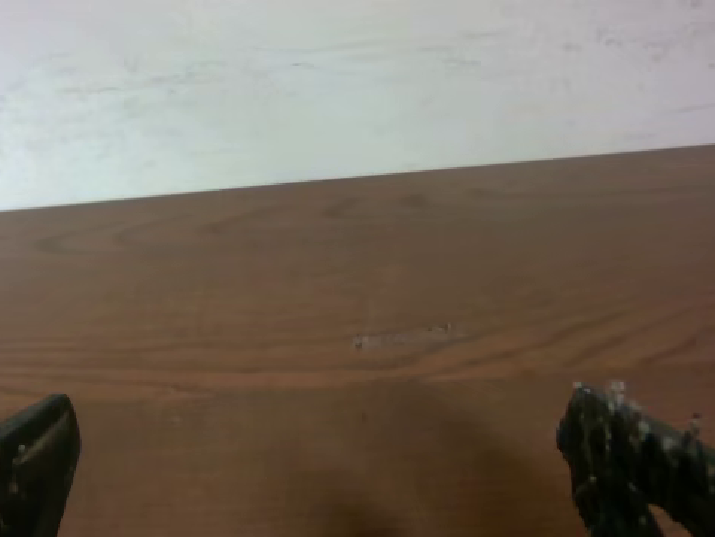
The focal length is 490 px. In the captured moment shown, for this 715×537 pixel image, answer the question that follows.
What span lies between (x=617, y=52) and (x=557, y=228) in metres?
0.231

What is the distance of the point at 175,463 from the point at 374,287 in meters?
0.209

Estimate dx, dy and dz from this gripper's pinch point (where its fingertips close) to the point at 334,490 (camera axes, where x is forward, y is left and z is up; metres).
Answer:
(0.167, 0.003, -0.086)

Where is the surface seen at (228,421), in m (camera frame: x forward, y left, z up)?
(0.302, 0.083, -0.098)

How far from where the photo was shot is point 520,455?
0.277 metres

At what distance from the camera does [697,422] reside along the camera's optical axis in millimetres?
291

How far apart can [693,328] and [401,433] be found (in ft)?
0.726

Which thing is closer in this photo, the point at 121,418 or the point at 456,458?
the point at 456,458

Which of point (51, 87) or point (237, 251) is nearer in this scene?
point (237, 251)

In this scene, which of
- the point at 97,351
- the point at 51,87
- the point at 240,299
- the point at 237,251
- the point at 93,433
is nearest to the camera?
the point at 93,433

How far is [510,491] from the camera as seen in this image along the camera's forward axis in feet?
0.851

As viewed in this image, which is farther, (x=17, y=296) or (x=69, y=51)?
(x=69, y=51)

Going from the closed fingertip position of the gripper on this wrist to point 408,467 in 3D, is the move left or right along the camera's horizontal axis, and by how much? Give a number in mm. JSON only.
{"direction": "right", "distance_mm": 38}

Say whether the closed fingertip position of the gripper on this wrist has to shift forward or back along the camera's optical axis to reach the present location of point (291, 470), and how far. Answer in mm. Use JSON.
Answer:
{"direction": "forward", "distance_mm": 177}

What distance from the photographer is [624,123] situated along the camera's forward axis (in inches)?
23.24

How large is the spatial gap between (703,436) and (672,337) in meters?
0.083

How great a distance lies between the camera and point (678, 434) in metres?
0.077

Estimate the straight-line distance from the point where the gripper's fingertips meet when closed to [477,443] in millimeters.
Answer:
215

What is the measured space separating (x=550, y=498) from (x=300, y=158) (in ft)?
1.463

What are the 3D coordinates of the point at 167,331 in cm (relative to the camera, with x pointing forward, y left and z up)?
(37.8, 15.4, -5.1)

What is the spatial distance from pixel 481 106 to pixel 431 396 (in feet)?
1.250

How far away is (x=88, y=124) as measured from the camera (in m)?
0.544

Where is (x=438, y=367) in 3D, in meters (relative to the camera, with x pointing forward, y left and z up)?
(0.334, -0.054, -0.067)

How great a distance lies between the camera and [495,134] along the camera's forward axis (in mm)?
587

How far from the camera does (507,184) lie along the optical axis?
0.560 meters

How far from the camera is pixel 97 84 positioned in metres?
0.522

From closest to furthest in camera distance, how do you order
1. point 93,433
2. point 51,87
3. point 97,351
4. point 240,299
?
point 93,433
point 97,351
point 240,299
point 51,87
